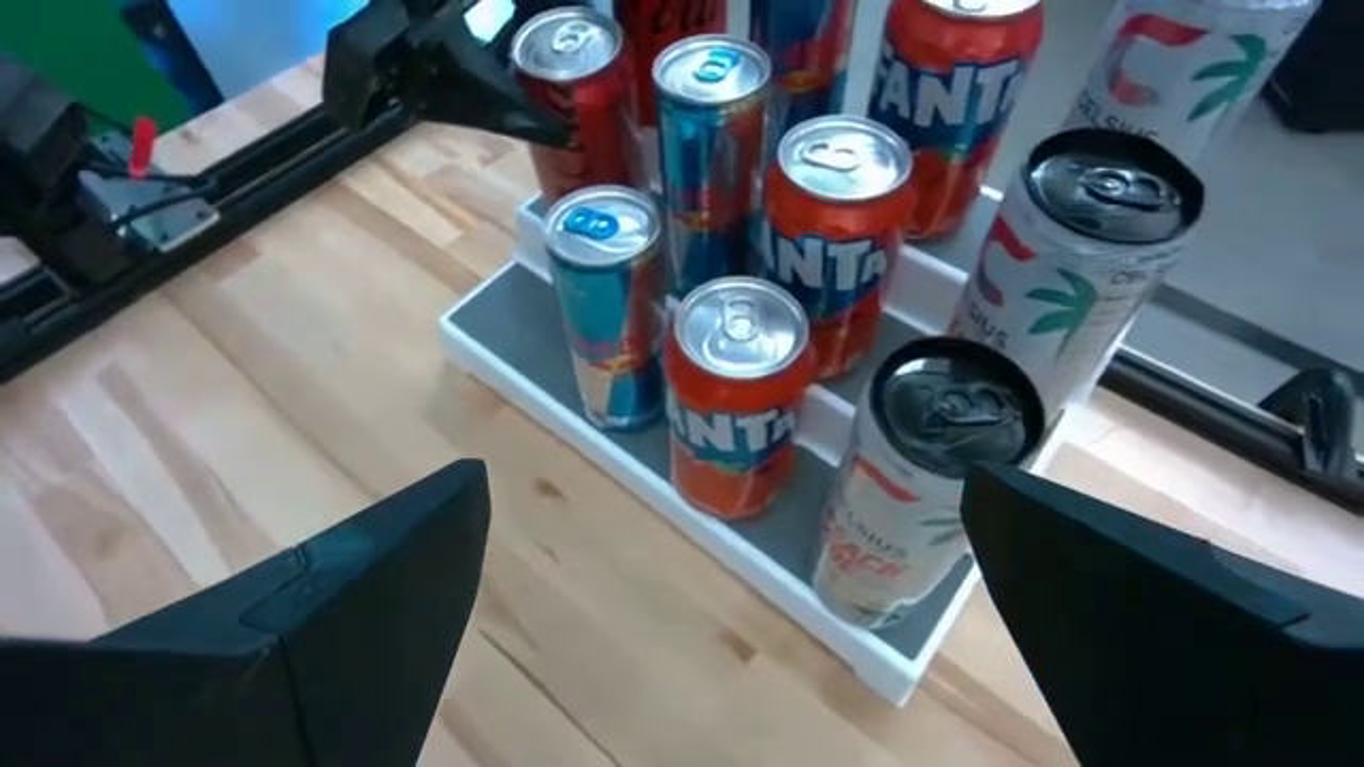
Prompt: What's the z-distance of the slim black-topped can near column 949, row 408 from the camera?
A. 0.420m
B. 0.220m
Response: B.

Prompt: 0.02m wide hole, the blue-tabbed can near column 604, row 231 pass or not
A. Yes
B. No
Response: B.

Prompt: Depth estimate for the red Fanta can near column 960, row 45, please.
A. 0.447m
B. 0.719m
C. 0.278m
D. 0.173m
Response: C.

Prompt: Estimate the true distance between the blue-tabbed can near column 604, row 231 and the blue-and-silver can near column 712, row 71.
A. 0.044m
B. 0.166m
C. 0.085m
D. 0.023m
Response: C.

